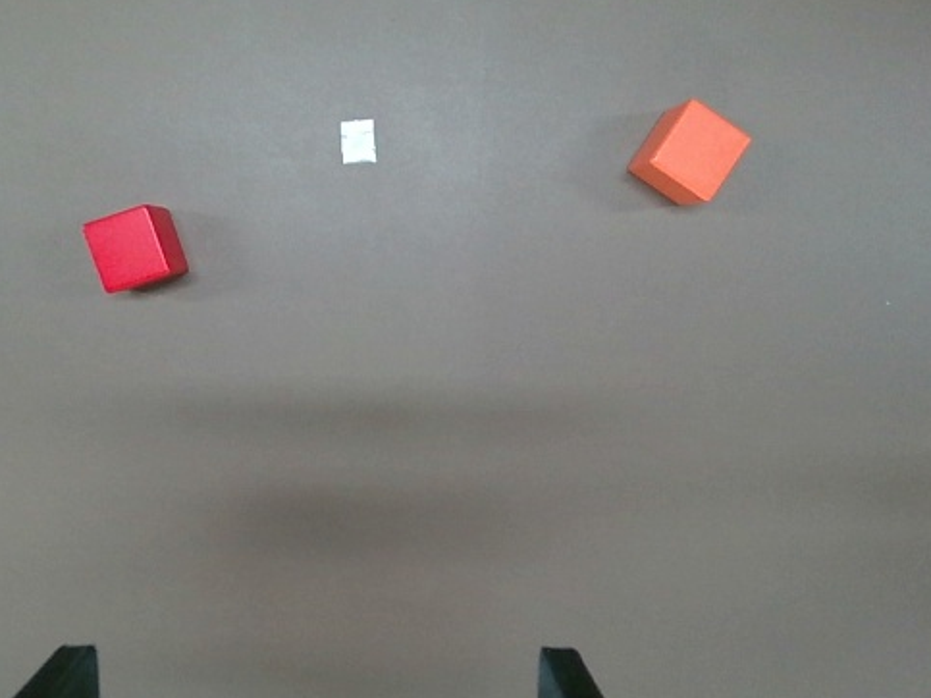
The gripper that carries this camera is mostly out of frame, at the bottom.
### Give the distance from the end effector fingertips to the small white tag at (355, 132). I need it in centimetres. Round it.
45

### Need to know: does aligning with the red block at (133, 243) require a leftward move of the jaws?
yes

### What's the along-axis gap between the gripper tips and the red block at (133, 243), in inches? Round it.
14

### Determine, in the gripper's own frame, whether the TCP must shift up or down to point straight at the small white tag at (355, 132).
up

